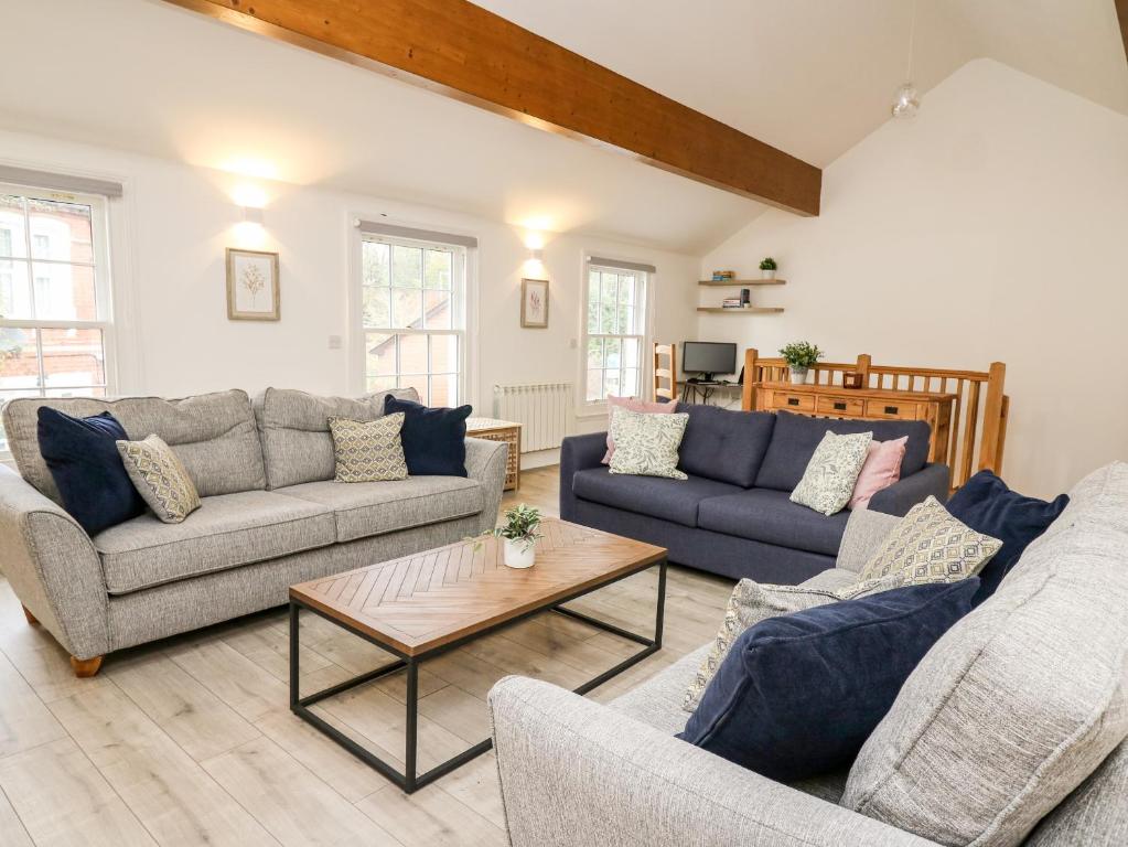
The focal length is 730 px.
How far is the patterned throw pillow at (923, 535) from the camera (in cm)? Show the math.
Edge pixels: (880, 544), (1002, 543)
True size ≈ 30.7 cm
Size in pixels = √((1002 − 880)² + (544 − 543)²) = 122 px
Distance from the camera = focal length × true size ÷ size in pixels = 730 × 30.7 ÷ 122 = 183.7 cm
